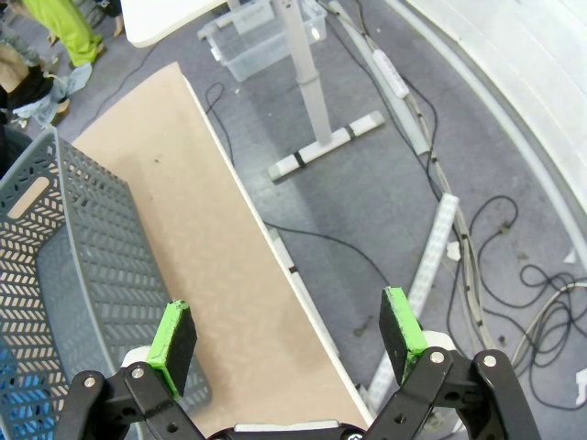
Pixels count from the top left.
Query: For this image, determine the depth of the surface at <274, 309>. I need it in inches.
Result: 11.4 in
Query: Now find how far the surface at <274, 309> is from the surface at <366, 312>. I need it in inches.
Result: 35.7 in
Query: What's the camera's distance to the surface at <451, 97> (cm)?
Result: 121.8 cm
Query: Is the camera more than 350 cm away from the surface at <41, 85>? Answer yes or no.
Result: no
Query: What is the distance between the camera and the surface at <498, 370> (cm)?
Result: 7.8 cm
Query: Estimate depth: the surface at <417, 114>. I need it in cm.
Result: 122.6 cm
